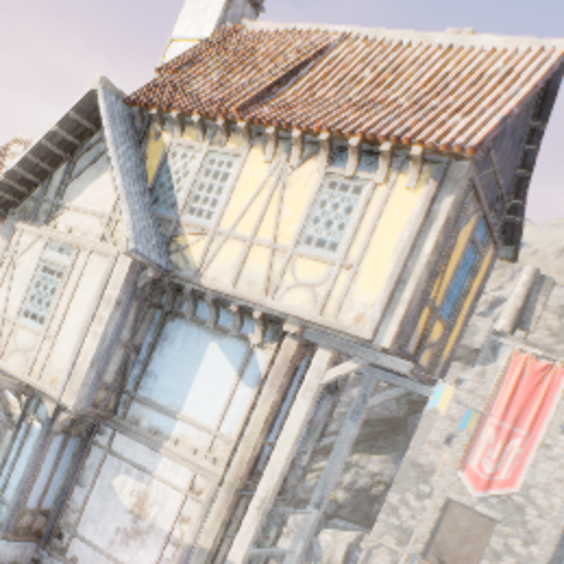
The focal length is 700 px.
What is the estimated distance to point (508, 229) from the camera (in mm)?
15267

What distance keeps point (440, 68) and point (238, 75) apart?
3694 millimetres

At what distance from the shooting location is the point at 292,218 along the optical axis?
12.4 metres

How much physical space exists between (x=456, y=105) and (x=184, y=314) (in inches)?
221

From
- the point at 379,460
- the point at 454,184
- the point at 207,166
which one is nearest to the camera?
the point at 454,184

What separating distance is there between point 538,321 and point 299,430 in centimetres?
4183

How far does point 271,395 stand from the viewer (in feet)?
39.2

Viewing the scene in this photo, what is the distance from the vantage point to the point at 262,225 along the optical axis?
12571 mm

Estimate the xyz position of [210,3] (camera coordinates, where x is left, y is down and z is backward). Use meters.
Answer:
(1.80, -6.23, -16.92)

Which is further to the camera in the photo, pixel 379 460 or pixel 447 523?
pixel 379 460

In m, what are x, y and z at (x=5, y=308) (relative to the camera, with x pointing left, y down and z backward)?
(5.79, 0.51, -13.87)

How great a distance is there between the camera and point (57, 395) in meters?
12.4

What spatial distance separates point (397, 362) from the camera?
1142 cm

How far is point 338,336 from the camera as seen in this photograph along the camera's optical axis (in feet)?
38.0

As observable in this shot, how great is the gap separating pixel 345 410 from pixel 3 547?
117 ft

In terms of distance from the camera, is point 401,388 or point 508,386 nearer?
point 401,388

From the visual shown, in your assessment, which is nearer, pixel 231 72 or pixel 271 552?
pixel 271 552

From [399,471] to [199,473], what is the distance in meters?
34.5

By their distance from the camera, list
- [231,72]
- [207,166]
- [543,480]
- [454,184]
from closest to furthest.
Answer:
[454,184] → [207,166] → [231,72] → [543,480]

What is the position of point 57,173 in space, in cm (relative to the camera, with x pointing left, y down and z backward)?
(483, -234, -1476)

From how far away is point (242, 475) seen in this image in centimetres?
1175

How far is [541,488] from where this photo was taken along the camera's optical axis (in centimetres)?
4280

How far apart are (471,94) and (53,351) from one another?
842cm
